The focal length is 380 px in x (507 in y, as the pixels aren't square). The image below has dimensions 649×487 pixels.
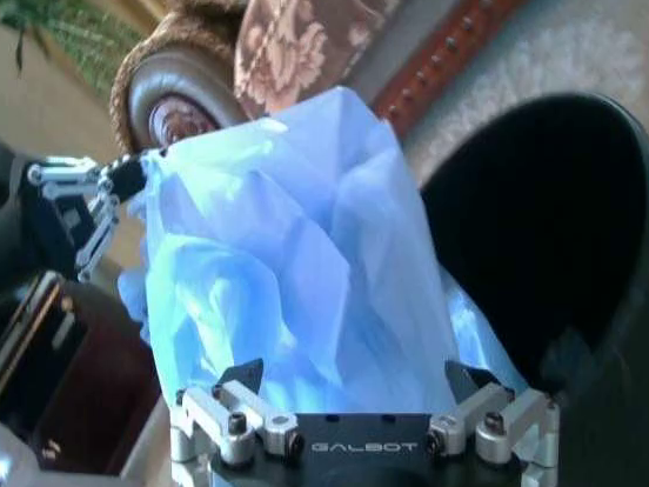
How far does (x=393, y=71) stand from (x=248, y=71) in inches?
12.03

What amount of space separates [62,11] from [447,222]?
2012mm

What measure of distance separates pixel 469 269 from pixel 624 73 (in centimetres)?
39.7

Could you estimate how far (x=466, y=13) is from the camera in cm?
73.2

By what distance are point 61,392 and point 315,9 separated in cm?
193.1

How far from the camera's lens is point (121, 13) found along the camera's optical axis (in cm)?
230.3

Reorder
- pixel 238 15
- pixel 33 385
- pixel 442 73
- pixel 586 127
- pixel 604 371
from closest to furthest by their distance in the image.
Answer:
pixel 604 371 → pixel 586 127 → pixel 442 73 → pixel 238 15 → pixel 33 385

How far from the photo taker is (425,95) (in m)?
0.824

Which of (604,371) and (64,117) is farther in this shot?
(64,117)

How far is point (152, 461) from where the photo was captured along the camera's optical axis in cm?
150.1

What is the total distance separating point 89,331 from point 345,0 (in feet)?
6.156

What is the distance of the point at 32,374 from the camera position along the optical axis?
1.826m

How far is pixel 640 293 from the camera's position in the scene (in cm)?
18.3

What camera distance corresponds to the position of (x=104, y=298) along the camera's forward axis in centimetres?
198.9

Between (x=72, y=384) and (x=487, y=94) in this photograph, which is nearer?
(x=487, y=94)

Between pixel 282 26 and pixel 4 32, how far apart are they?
204.1 centimetres

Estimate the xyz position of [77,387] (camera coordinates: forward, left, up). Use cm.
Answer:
(189.4, 122.2, -53.3)

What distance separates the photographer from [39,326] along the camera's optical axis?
187.7cm

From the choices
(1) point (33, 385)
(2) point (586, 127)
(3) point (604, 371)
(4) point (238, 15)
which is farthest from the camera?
(1) point (33, 385)

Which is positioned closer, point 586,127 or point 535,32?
point 586,127

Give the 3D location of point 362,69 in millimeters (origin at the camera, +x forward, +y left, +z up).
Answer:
(813, -82, 277)

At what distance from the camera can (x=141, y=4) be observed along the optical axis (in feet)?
7.738

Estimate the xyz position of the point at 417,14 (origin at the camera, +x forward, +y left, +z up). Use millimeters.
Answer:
(743, -183, 336)
